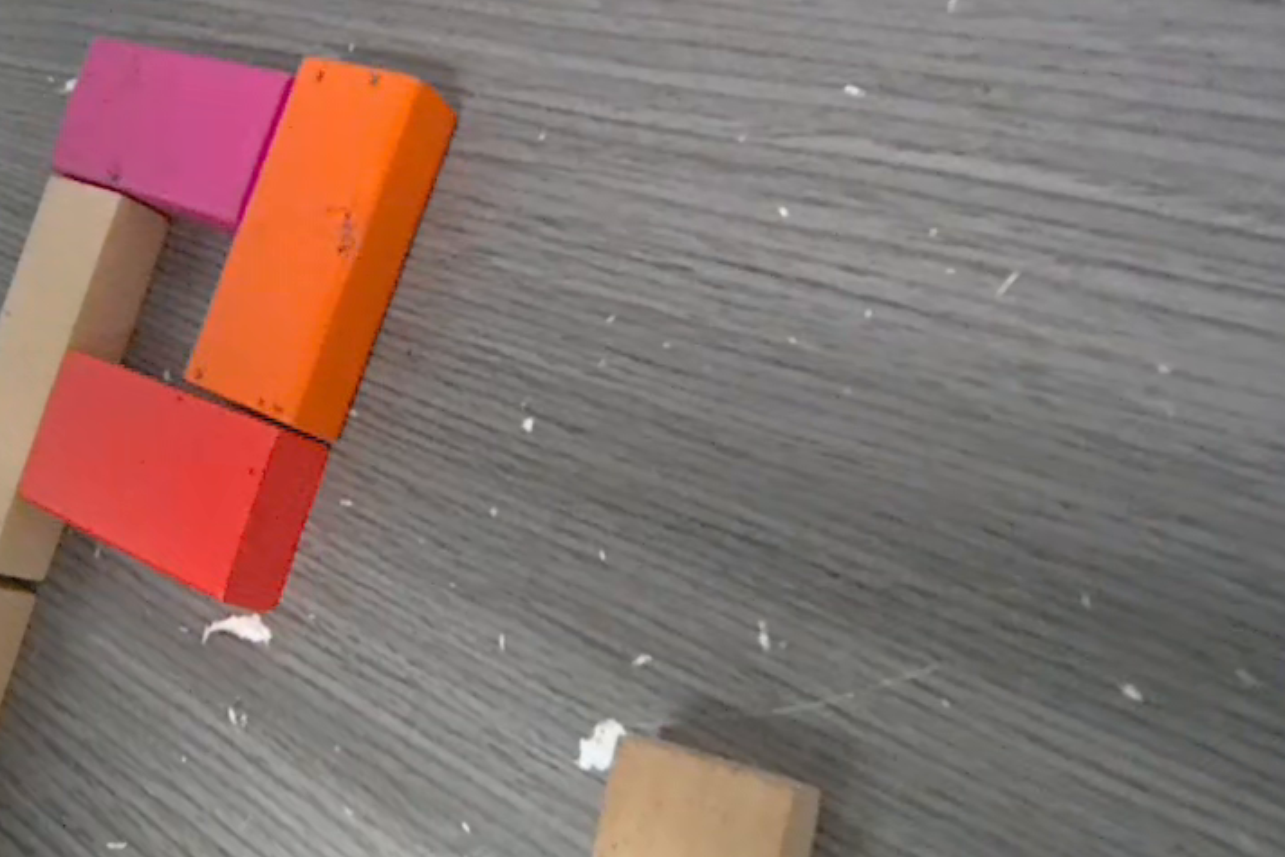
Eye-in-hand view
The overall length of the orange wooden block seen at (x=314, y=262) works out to 59 millimetres.
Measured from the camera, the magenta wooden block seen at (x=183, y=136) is 235 millimetres away.
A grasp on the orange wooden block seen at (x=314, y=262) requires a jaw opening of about 31 millimetres.
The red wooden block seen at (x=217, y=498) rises 15 millimetres from the work surface.
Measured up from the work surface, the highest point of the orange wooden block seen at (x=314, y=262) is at 15 millimetres.
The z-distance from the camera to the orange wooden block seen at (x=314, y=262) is 210 millimetres.
